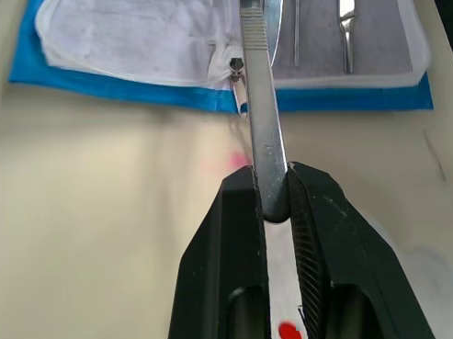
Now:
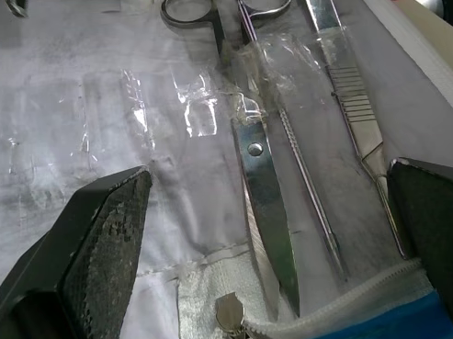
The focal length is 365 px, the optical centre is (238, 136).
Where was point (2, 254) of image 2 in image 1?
[125, 2]
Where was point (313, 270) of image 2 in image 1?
[283, 60]
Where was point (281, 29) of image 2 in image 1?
out of view
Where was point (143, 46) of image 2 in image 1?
out of view
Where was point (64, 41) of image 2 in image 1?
out of view
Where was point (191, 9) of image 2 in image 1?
out of view
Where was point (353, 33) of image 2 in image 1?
out of view
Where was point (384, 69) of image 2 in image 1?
out of view
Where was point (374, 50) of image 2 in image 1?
out of view
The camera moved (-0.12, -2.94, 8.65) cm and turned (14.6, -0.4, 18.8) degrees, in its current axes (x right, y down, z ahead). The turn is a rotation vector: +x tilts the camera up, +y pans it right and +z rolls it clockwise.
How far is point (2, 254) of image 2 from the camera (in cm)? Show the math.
Match in image 1: (125, 2)
Lens distortion: small
Corrected for the turn = (125, 2) rotated by (-14.6, 0.4, -18.8) degrees = (112, 139)
Parallax in y = 139 - 254 = -115 px
Pixels from centre = 139 - 136 = 3 px
Depth = (focal length * move down - pixels from centre * move ahead) / parallax = (365 * (-2.94) - 3 * 8.65) / (-115) = (-1073.1 - 25.95) / (-115) = -1099.05 / (-115) = 9.6 cm
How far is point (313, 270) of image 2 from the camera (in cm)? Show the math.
Match in image 1: (283, 60)
Lens distortion: small
Corrected for the turn = (283, 60) rotated by (-14.6, 0.4, -18.8) degrees = (273, 142)
Parallax in y = 142 - 270 = -128 px
Pixels from centre = 142 - 136 = 6 px
Depth = (focal length * move down - pixels from centre * move ahead) / parallax = (365 * (-2.94) - 6 * 8.65) / (-128) = (-1073.1 - 51.9) / (-128) = -1125 / (-128) = 8.8 cm
